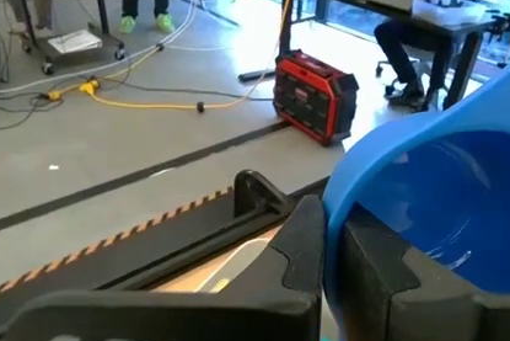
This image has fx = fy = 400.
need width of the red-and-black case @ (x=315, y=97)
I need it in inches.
Maybe 15.6 inches.
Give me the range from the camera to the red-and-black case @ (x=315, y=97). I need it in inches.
The red-and-black case @ (x=315, y=97) sits about 85.3 inches away.
